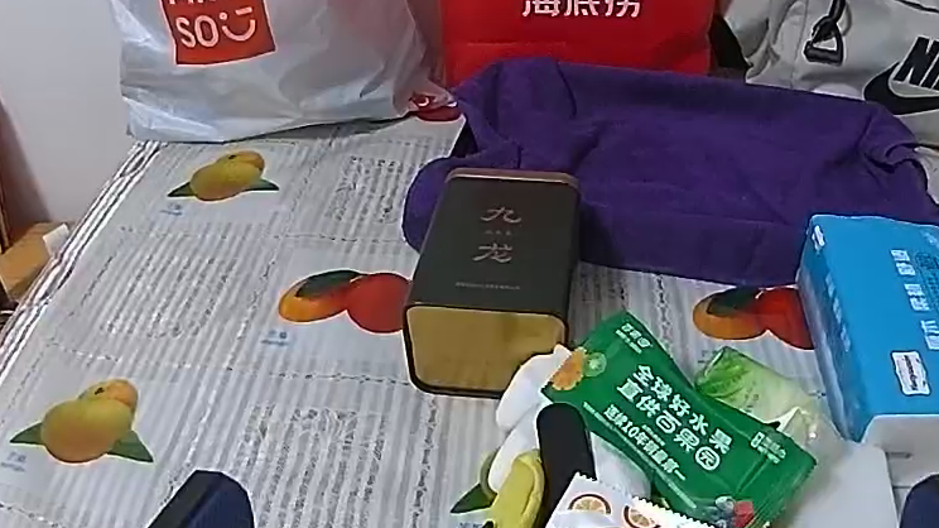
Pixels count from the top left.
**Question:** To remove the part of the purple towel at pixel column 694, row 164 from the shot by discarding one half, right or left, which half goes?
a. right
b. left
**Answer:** a

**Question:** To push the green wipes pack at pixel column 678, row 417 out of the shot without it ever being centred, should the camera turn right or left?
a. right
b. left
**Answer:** b

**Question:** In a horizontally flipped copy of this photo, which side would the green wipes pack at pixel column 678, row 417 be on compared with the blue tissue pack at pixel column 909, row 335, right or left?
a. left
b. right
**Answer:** b

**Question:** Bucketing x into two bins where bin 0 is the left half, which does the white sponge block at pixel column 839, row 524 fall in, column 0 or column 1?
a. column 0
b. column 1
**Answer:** b

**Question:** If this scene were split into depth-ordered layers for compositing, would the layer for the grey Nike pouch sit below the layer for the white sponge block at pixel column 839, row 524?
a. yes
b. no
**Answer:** a

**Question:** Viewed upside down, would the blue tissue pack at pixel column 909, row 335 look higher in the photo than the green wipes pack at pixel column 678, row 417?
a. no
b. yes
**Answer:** a

